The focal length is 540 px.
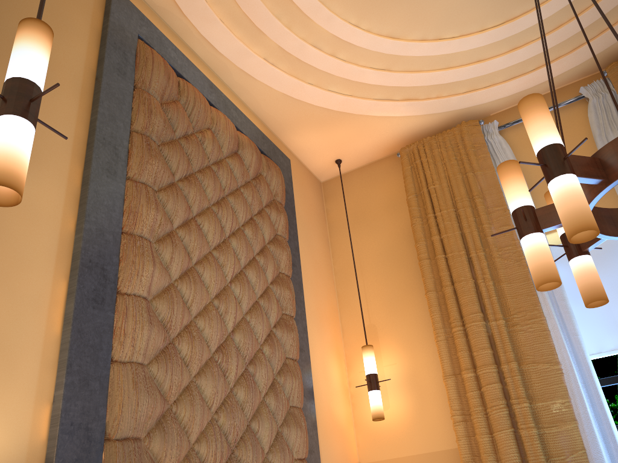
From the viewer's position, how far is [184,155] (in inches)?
116

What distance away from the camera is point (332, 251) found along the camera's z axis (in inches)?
186

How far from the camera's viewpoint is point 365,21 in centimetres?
353

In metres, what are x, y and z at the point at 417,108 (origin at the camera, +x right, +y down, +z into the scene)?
(0.87, -1.08, 4.28)

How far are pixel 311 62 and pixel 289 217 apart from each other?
1124mm

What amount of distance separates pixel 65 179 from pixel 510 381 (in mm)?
2828

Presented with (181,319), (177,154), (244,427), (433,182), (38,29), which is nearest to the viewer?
(38,29)

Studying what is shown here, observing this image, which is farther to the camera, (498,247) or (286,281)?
(498,247)

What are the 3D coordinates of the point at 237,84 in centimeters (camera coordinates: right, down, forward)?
(-52, -116, 391)

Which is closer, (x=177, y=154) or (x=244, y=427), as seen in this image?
(x=244, y=427)

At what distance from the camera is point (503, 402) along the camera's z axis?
11.1ft

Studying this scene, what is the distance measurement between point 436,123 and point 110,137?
2.87m

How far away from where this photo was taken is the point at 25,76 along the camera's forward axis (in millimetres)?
1291

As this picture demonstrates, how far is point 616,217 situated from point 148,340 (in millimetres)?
1940

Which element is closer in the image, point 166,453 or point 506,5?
point 166,453

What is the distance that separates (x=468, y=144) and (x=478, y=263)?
1018 millimetres

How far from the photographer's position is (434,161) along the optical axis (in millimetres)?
4355

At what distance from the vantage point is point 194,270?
107 inches

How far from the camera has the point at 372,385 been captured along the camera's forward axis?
3808 millimetres

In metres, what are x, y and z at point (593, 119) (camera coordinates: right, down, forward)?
(2.09, -0.91, 3.94)

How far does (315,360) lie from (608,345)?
198 centimetres

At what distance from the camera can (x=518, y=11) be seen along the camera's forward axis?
11.8 ft

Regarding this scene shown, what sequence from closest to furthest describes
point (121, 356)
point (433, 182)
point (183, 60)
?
1. point (121, 356)
2. point (183, 60)
3. point (433, 182)
